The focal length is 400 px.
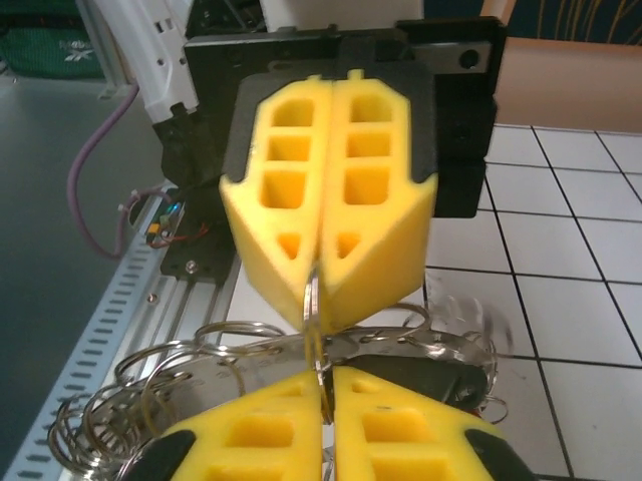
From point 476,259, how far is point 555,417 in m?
0.174

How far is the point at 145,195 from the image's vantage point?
1.620 ft

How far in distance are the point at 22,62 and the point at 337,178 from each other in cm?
84.7

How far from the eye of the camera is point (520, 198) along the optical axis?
1.690 ft

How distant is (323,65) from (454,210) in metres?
0.075

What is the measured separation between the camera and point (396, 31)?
0.380 ft

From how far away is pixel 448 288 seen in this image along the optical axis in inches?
16.49

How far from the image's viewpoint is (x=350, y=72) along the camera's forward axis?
107mm

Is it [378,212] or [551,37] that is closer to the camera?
[378,212]

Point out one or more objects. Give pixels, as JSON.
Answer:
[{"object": "keyring", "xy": [317, 345]}]

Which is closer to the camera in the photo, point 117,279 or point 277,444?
point 277,444

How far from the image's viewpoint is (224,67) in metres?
0.127

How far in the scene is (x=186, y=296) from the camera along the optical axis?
40.3cm

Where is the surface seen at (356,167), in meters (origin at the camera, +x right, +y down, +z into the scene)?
(0.008, -0.018, 0.092)

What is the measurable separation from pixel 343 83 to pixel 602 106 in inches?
28.86

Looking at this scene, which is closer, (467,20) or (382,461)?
(382,461)

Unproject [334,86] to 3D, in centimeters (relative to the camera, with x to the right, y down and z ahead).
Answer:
(0.4, -4.2, 10.5)

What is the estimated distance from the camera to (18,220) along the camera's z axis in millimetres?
466
